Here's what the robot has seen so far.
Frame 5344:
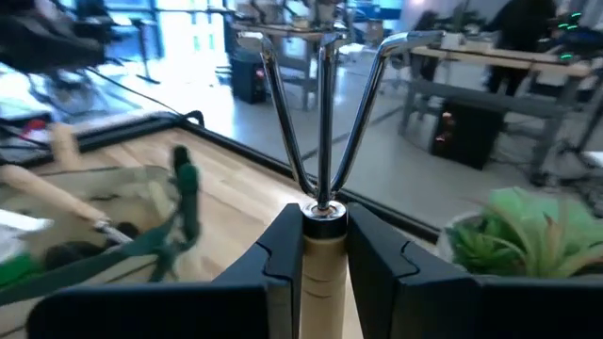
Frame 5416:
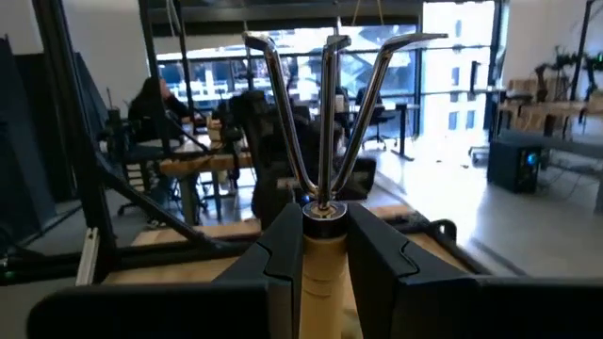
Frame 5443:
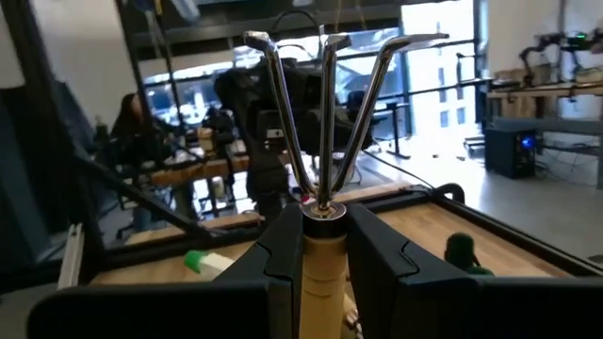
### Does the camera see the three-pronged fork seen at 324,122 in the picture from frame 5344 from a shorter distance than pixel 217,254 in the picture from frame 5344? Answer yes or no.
yes

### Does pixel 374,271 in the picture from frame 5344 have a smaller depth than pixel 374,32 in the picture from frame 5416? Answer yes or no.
yes

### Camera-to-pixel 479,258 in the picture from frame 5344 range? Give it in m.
0.24m

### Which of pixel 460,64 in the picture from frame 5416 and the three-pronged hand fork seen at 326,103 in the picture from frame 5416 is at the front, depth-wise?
the three-pronged hand fork seen at 326,103 in the picture from frame 5416

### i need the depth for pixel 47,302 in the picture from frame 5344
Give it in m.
0.03m

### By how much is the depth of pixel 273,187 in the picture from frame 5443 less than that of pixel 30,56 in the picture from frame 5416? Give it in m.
2.42m

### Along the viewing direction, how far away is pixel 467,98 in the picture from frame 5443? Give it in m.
4.33m

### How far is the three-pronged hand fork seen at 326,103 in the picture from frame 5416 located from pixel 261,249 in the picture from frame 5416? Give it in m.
0.05m

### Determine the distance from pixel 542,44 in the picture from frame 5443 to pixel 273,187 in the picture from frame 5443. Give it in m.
3.80m

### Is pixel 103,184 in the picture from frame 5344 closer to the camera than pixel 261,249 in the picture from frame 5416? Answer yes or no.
no

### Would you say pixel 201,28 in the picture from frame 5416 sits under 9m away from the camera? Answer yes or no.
yes

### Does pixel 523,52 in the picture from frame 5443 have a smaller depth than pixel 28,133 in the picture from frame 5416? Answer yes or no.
no

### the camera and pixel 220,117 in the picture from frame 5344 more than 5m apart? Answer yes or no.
no

